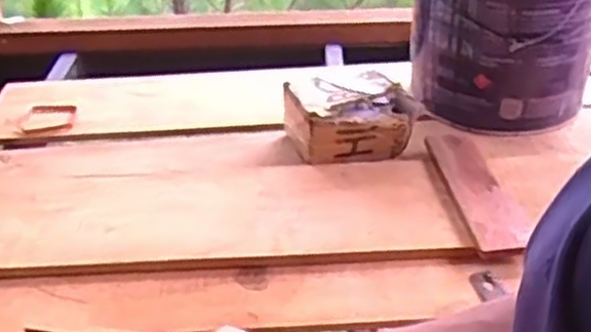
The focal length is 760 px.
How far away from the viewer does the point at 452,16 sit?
3.379 feet

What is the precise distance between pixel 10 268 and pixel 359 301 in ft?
1.271

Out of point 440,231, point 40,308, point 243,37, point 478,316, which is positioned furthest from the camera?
point 243,37

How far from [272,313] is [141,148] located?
1.213 feet

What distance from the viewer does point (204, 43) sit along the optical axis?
4.451ft

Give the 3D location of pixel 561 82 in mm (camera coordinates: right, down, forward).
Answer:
(382, -120, 1080)

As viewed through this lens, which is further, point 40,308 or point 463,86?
point 463,86

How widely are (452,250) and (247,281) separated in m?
0.238

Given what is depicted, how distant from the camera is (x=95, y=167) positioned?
1030 mm

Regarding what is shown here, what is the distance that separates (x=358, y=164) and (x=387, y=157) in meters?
0.055

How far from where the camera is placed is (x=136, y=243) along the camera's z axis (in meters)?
0.885

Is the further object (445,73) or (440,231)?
(445,73)

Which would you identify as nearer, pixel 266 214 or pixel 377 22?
pixel 266 214

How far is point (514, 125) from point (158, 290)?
1.869 feet

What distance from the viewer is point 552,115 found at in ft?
3.622

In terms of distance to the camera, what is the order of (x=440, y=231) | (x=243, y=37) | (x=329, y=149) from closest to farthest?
(x=440, y=231) → (x=329, y=149) → (x=243, y=37)

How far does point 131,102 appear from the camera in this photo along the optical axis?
1175 mm

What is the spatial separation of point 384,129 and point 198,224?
0.276 meters

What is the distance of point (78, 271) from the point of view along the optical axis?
0.853 metres

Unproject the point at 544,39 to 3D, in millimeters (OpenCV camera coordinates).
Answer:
(339, -172, 1024)

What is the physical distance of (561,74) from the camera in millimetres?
1071

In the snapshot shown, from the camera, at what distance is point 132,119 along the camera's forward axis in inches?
45.51

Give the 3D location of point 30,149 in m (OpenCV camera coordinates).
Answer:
(-0.375, -0.024, 1.080)
